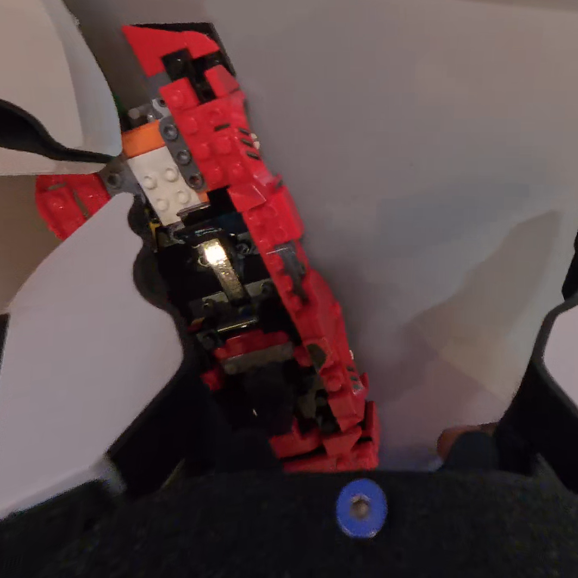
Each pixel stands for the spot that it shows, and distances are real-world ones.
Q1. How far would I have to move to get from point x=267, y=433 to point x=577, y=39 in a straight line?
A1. 16.8 centimetres.

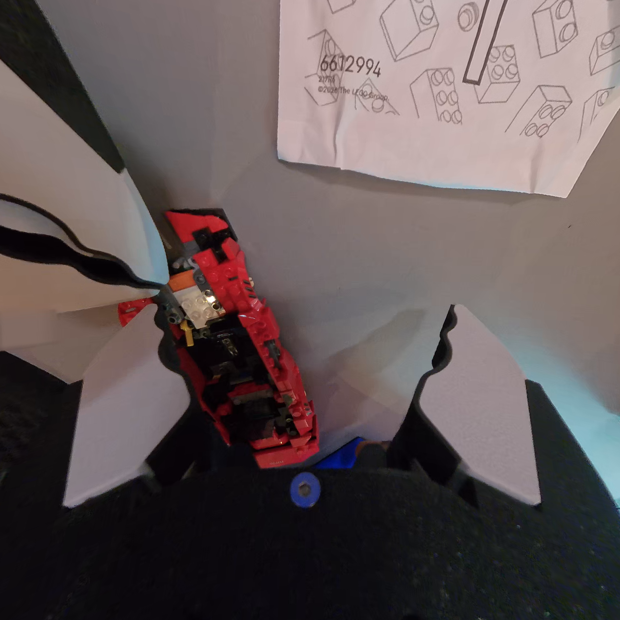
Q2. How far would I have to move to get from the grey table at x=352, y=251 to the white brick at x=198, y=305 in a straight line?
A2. 8.6 centimetres.

